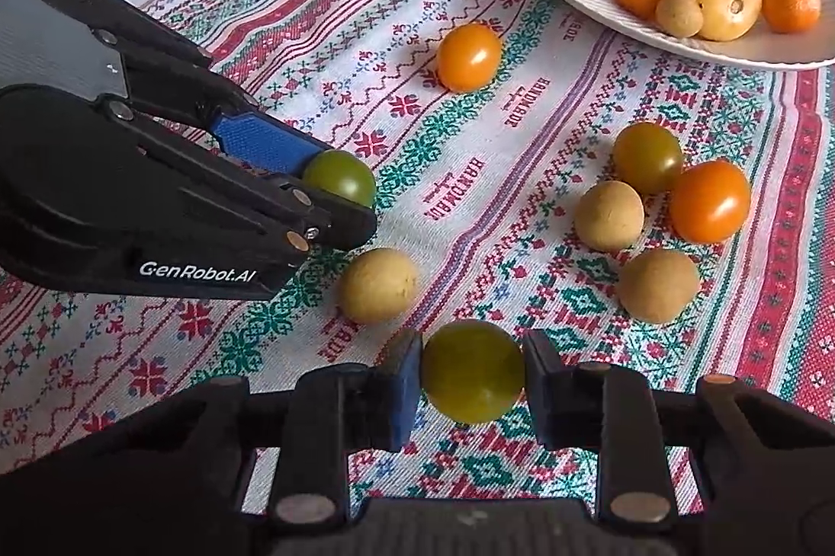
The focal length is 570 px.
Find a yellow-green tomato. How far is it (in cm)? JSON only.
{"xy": [472, 372], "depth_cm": 13.3}
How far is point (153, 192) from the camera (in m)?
0.105
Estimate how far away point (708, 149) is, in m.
0.255
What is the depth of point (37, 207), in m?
0.078
